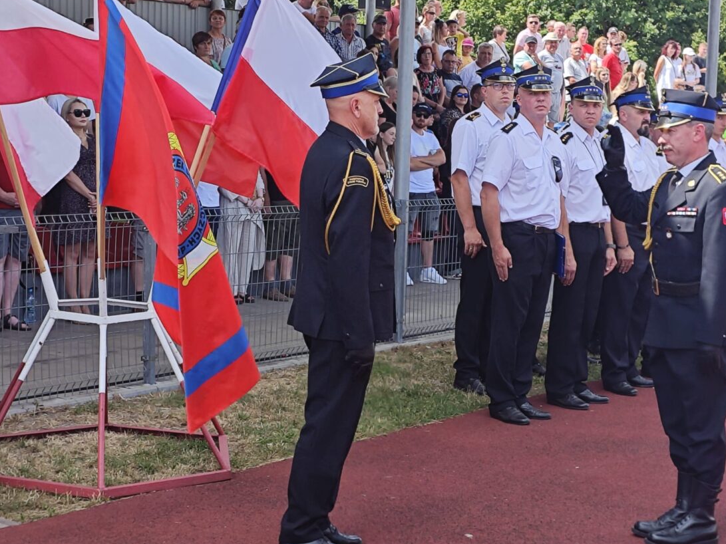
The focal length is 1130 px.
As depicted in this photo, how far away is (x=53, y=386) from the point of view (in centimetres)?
736

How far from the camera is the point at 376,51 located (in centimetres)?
1430

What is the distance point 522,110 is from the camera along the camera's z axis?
7.86 meters

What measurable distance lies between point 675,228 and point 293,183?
214 cm

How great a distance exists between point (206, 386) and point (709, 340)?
2602mm

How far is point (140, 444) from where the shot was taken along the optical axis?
263 inches

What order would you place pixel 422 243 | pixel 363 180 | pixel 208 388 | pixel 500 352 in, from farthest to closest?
pixel 422 243 → pixel 500 352 → pixel 208 388 → pixel 363 180

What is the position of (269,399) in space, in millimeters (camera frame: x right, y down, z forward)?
(-647, 879, 7826)

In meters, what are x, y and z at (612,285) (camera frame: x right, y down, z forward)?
(1.98, 0.11, 8.98)

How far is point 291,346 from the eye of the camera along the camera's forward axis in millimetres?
9028

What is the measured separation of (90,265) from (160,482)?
2.09 metres

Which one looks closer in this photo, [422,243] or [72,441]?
[72,441]

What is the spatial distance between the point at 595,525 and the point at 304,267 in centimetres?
195

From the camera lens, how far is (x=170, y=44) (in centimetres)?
644

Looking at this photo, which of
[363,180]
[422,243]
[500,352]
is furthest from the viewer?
[422,243]

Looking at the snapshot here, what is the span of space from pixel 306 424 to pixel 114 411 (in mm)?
2698

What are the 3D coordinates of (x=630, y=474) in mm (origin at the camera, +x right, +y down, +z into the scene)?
(1529, 1158, 6484)

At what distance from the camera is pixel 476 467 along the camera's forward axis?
256 inches

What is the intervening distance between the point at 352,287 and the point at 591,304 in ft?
13.6

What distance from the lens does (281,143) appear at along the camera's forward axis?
6442 mm

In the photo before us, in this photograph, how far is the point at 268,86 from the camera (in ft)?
20.9

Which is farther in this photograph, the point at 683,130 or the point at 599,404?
the point at 599,404

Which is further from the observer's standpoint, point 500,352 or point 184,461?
point 500,352
